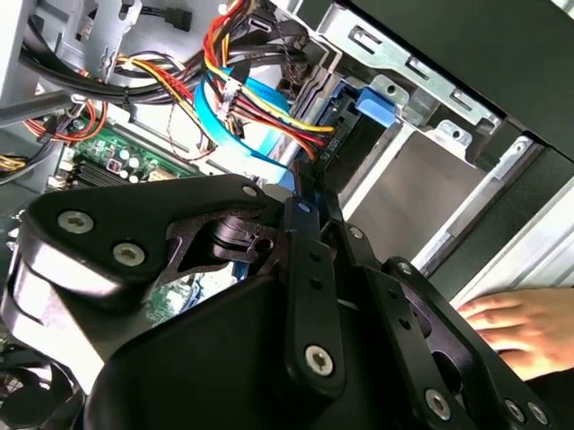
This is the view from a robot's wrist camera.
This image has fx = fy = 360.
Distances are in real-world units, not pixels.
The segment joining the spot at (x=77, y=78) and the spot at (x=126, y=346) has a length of twenty-two centimetres.
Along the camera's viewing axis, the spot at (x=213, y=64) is fifteen centimetres out.
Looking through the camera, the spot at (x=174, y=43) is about twenty-seven centimetres away.
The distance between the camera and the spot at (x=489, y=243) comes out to sixteen centimetres.
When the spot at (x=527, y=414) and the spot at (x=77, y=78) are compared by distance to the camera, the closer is the spot at (x=527, y=414).
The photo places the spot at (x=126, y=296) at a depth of seven centimetres.
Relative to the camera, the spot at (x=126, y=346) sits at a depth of six centimetres.
